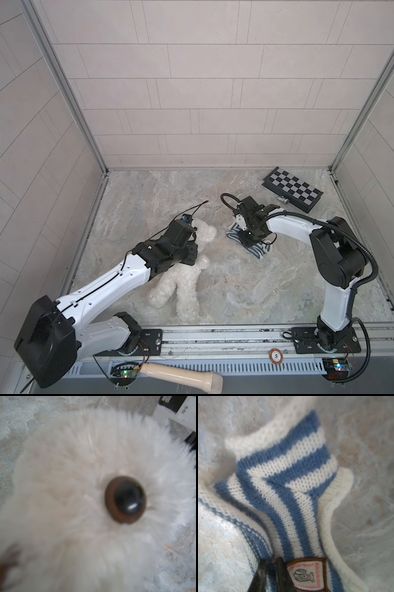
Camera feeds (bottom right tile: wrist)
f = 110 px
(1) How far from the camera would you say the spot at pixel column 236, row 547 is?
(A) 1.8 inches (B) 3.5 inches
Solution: (B)
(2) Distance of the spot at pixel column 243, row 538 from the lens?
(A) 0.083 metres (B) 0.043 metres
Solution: (A)
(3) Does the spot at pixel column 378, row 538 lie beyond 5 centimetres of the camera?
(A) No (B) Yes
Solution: (B)
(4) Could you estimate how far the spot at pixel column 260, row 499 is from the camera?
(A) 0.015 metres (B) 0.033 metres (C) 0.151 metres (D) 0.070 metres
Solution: (D)
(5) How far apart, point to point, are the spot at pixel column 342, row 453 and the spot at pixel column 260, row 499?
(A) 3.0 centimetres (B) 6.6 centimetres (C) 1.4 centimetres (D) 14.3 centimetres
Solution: (B)
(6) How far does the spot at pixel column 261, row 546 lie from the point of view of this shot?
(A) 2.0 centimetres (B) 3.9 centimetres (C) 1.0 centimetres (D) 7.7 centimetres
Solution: (D)
